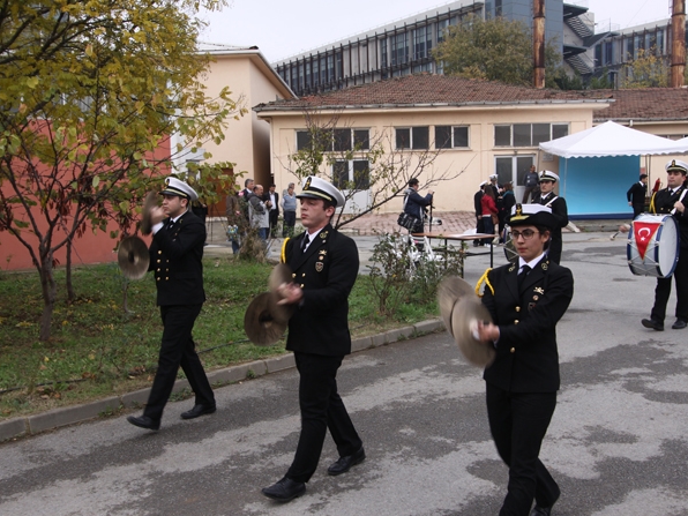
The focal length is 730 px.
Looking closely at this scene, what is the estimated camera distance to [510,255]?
11.7m

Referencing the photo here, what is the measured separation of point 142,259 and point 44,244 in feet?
9.17

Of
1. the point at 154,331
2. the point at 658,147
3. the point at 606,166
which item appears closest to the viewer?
the point at 154,331

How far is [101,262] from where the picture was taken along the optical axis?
1560 centimetres

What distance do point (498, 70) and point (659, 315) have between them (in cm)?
4265

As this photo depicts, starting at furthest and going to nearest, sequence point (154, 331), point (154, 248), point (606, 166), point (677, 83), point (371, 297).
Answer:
point (677, 83) > point (606, 166) > point (371, 297) > point (154, 331) > point (154, 248)

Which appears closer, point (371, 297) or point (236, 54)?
point (371, 297)

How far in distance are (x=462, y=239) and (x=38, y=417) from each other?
787 cm

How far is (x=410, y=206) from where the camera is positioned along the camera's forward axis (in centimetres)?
1521

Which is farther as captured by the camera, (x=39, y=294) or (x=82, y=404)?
(x=39, y=294)

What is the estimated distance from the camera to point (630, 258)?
8.91 meters

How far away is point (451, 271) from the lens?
10692 mm

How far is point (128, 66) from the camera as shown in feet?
28.9

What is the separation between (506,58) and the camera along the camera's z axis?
48.0 m

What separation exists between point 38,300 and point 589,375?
815 centimetres

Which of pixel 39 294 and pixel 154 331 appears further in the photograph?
pixel 39 294

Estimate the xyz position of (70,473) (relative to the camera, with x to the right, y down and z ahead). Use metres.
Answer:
(-1.92, 1.52, 5.13)

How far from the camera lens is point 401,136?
29760 millimetres

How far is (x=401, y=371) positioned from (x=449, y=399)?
1175mm

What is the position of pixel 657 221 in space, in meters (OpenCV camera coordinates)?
(3.68, -0.43, 8.46)

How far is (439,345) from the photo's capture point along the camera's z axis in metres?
8.70

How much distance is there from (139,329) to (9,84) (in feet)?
10.2

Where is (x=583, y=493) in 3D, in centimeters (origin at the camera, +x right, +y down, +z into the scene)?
(149, 146, 448)
